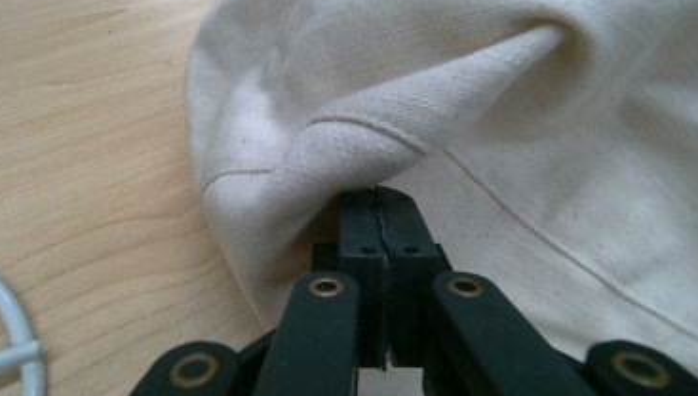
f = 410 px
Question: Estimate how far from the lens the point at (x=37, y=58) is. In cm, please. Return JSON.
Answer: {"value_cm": 20.5}

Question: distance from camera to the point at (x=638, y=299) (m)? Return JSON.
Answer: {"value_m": 0.144}

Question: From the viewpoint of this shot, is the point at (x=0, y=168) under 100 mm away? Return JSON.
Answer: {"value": false}

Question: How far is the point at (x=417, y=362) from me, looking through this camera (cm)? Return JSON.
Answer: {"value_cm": 8.0}

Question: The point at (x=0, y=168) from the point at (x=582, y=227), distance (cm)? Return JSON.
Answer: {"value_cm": 22.9}

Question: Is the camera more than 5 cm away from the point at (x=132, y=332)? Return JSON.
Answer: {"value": true}

